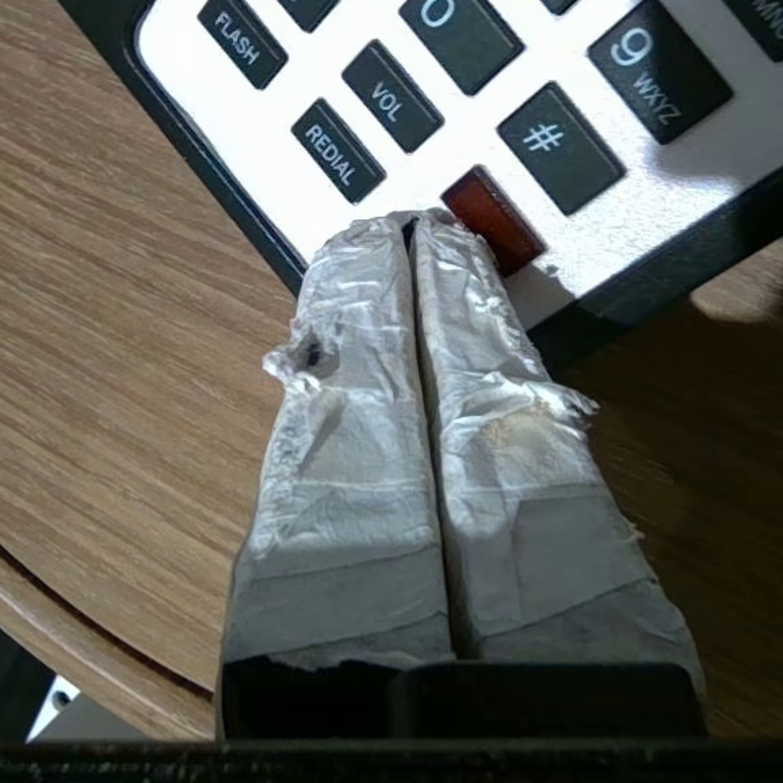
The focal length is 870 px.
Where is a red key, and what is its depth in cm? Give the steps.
Pixel: (492, 220)
Endpoints: (458, 178), (527, 264)
Span in pixels = √((527 − 458)² + (264 − 178)²) = 110 px
Real span ≈ 1.5 cm
Distance = focal length × real span ÷ span in pixels = 870 × 1.5 ÷ 110 = 11.9 cm
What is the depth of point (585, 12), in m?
0.103
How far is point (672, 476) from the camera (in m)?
0.153
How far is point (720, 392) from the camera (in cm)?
14.5
